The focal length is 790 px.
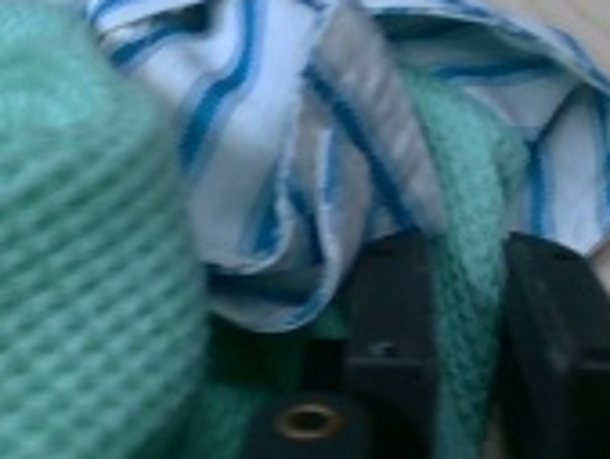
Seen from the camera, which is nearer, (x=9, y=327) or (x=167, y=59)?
(x=9, y=327)

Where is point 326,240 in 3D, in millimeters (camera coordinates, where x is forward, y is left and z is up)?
(94, -3, -1)

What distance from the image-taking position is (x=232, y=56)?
0.10 meters

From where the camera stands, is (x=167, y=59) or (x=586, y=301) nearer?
(x=586, y=301)

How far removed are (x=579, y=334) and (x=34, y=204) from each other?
55mm

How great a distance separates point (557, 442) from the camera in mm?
72

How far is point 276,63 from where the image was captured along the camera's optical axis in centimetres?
10.2

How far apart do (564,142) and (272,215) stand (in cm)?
4.3

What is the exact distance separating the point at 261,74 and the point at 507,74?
0.04 meters

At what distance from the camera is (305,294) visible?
97mm

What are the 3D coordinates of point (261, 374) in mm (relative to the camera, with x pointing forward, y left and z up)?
(98, 5, -18)

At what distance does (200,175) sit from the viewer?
0.10 metres

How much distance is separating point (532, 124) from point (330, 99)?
3.2 cm

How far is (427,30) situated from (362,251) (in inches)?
1.45

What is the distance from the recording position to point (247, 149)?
99 mm

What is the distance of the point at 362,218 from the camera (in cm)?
9.8

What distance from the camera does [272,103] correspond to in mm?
100

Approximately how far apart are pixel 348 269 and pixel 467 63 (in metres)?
0.04

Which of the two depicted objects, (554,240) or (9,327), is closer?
(9,327)

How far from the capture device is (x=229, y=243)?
9.8 cm

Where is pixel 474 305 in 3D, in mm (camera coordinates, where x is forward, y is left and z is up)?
(96, -21, -9)
